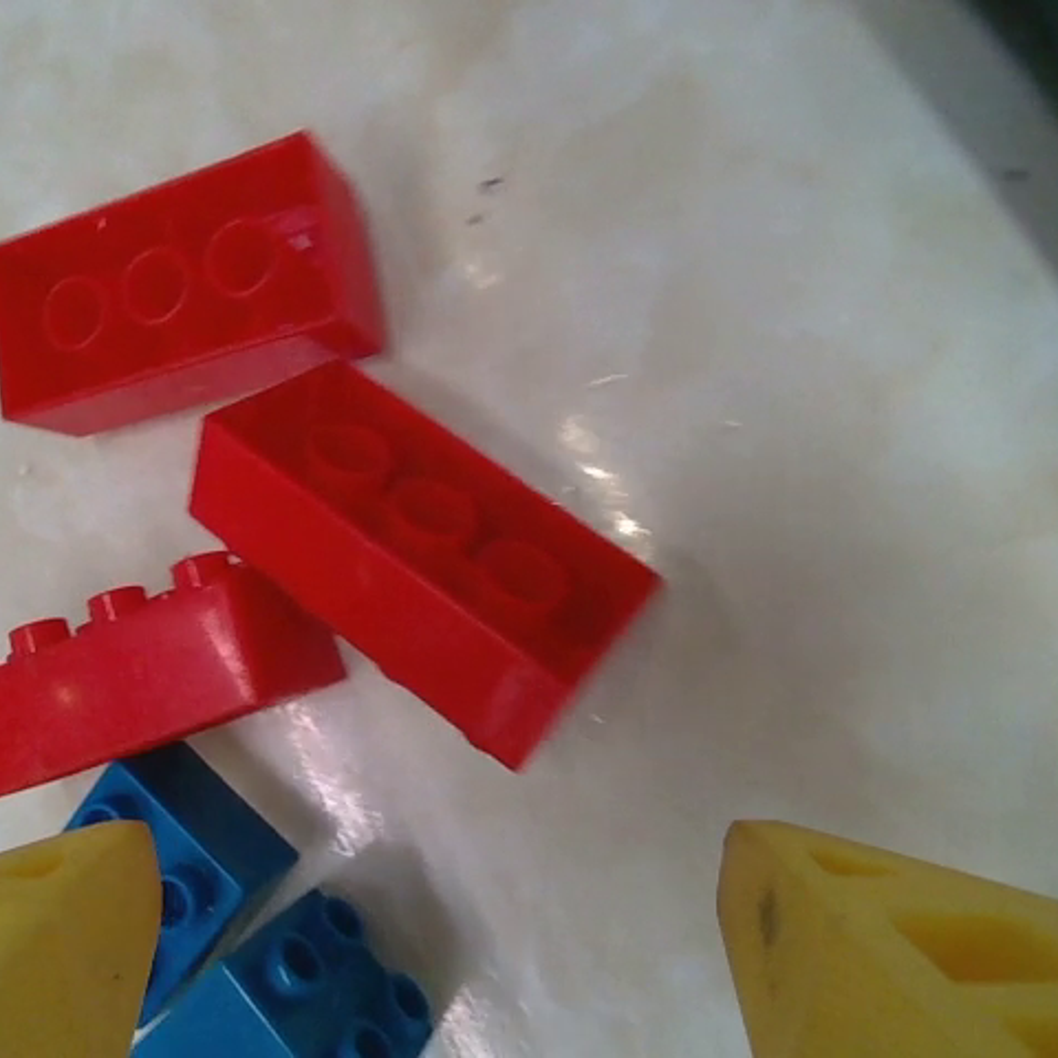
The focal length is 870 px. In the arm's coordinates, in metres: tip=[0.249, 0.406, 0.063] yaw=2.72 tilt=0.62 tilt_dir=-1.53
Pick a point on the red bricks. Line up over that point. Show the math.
Red bricks: pixel (413, 552)
Spot straight below the gripper: (530, 783)
Error right in the image ≈ -0.008 m
Error up in the image ≈ 0.036 m
Image right, in the arm's axes = (cos(yaw), sin(yaw)) = (cos(2.72), sin(2.72)) = (-0.912, 0.409)
Image up, in the arm's axes = (-sin(yaw), cos(yaw)) = (-0.409, -0.912)
Move = error right × image right + error up × image up = -0.008 × (-0.912, 0.409) + 0.036 × (-0.409, -0.912) = (-0.007, -0.036) m
Goal = tip + move = (0.249, 0.406) + (-0.007, -0.036) = (0.242, 0.370) m
Distance to move = √((-0.007)² + (-0.036)²) = 0.037 m
Lined up to begin with (within 0.02 m)? 0.037 ≥ 0.02, so no
